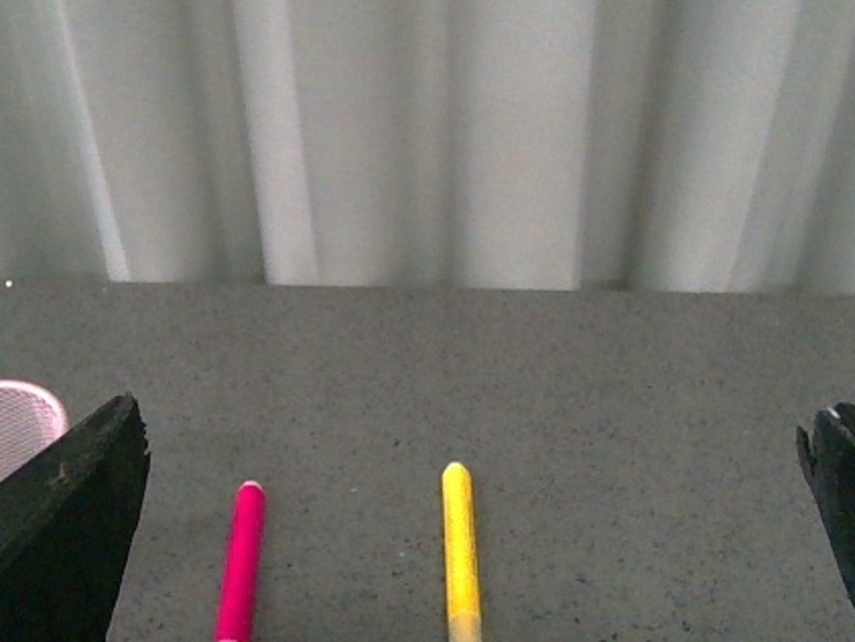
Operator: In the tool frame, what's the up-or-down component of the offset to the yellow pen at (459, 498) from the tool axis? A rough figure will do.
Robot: Down by 27 centimetres.
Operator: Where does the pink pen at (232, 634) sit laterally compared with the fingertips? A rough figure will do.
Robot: Left by 9 centimetres.
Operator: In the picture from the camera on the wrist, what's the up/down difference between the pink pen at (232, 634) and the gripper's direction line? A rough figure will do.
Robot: Down by 28 centimetres.
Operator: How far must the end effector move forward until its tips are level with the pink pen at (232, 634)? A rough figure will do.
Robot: Roughly 16 centimetres.
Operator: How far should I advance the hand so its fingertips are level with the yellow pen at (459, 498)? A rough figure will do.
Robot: Roughly 24 centimetres.
